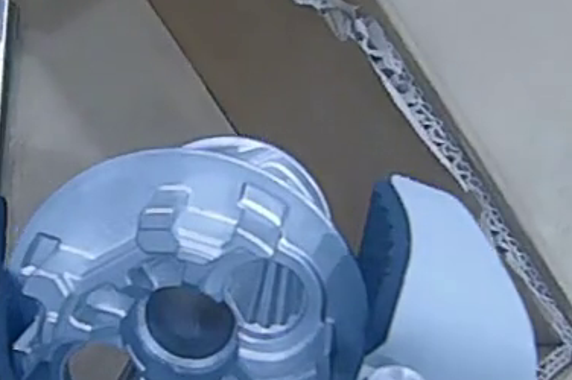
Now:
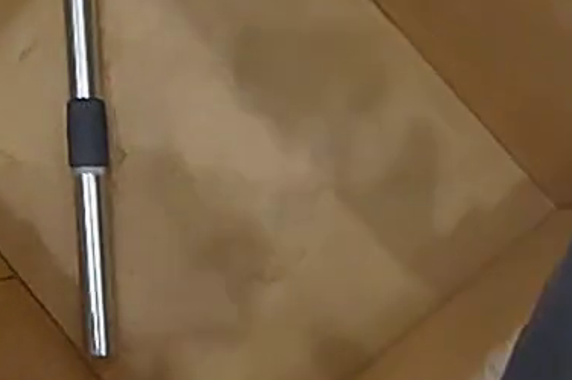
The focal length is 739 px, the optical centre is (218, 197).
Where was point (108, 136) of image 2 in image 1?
[5, 234]
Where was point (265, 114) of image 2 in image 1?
hidden
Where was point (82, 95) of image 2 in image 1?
out of view
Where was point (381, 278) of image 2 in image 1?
out of view
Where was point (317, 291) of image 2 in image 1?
out of view
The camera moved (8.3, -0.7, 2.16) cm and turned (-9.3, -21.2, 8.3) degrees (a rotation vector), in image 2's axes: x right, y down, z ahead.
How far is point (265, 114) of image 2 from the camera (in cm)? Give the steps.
Match in image 1: hidden, so can't triangulate
Estimated depth ≈ 35.5 cm
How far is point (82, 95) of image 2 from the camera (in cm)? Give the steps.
Match in image 1: out of view, so can't triangulate
Estimated depth ≈ 35.3 cm
